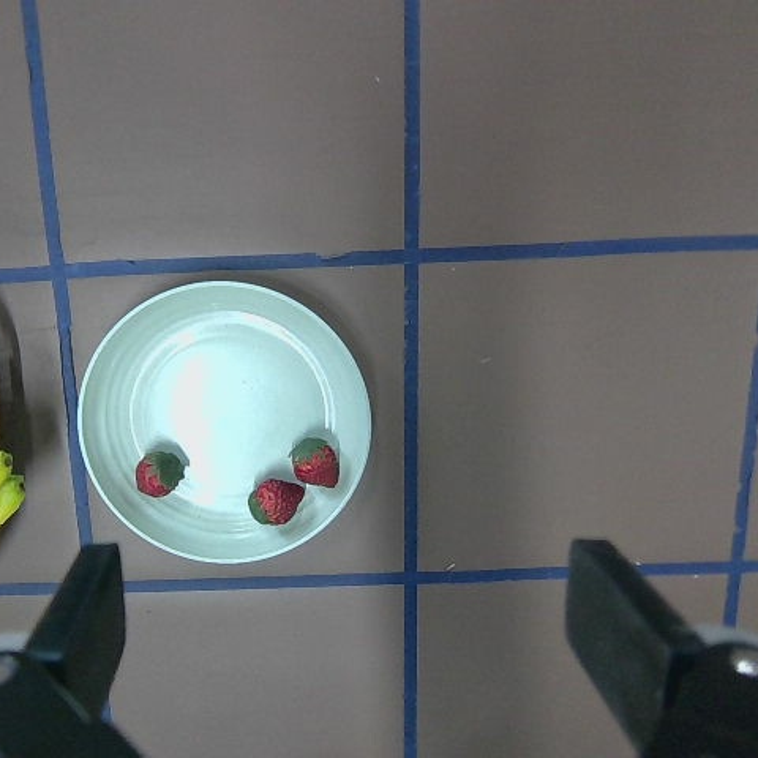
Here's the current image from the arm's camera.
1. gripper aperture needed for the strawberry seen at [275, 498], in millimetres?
31
